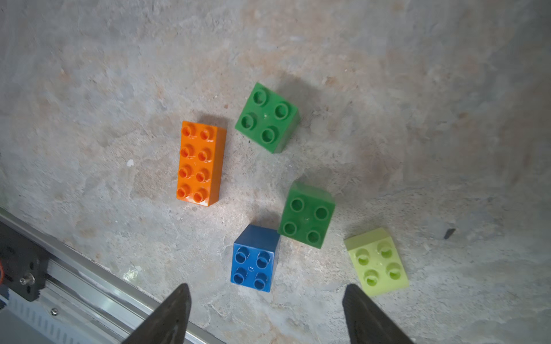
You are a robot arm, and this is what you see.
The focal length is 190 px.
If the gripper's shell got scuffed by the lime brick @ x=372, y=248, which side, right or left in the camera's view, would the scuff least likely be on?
left
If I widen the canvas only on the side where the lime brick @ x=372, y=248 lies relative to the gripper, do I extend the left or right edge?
right
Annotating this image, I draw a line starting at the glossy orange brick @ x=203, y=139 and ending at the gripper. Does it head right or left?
right
